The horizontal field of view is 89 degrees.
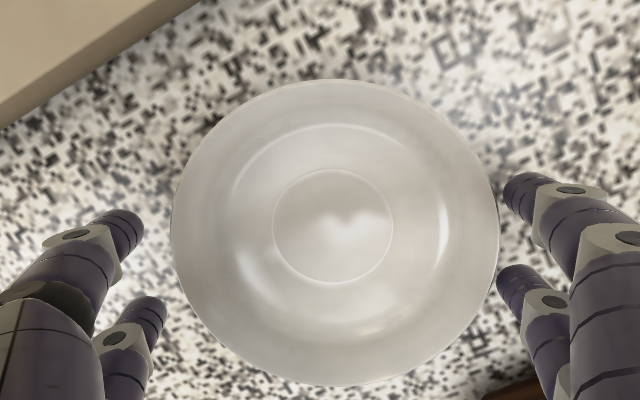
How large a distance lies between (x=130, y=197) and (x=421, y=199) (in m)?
0.22

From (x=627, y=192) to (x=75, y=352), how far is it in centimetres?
31.6

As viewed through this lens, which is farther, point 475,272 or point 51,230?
point 51,230

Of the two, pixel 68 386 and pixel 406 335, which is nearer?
pixel 68 386

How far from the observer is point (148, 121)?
0.771 ft

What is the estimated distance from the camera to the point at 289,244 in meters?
0.25

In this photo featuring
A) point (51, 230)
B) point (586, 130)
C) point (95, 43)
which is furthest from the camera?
point (51, 230)

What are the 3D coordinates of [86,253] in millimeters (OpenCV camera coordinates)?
(-95, 22, 133)

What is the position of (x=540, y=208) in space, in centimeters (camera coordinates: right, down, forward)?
(10.1, 0.4, 15.0)

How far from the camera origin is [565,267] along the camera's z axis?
11.8 cm

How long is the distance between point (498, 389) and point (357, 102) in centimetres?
26.4

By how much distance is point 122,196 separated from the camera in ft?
0.82

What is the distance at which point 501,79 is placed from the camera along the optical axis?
215mm

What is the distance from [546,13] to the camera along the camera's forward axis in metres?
0.20

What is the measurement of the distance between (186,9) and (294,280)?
20.2 cm

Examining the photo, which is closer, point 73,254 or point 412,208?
point 73,254

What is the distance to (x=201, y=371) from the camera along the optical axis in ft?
0.95

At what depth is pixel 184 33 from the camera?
0.716ft

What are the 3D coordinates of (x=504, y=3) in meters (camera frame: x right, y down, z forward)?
(0.115, -0.122, 0.204)

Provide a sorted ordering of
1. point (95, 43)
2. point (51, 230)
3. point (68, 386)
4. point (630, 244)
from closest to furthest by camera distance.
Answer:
point (68, 386) < point (630, 244) < point (95, 43) < point (51, 230)

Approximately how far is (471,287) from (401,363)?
0.07 m

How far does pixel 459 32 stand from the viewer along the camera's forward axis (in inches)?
8.23

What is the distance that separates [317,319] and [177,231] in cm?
12.3
